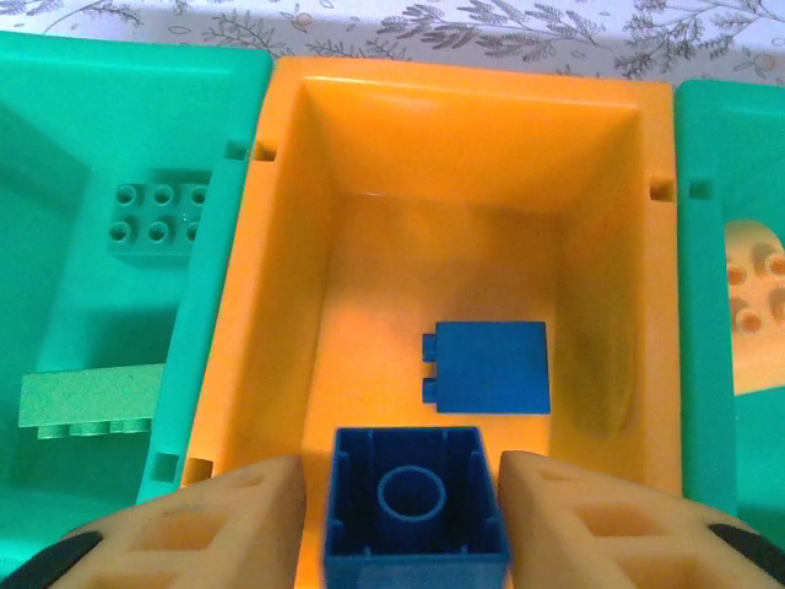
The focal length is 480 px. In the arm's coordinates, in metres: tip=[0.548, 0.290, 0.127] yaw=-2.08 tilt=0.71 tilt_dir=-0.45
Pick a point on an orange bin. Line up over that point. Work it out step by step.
Orange bin: at (307, 246)
Where the gripper would land: (402, 476)
Error right in the picture ≈ -0.034 m
Error up in the picture ≈ 0.071 m
Picture right, in the arm's axes = (cos(yaw), sin(yaw)) = (cos(-2.08), sin(-2.08)) = (-0.487, -0.873)
Picture up, in the arm's axes = (-sin(yaw), cos(yaw)) = (0.873, -0.487)
Move = error right × picture right + error up × picture up = -0.034 × (-0.487, -0.873) + 0.071 × (0.873, -0.487) = (0.079, -0.005) m
Target = tip + move = (0.548, 0.290) + (0.079, -0.005) = (0.627, 0.285) m
Distance to move = √(0.079² + (-0.005)²) = 0.079 m
Lined up before the move (within 0.02 m)? 0.079 ≥ 0.02, so no
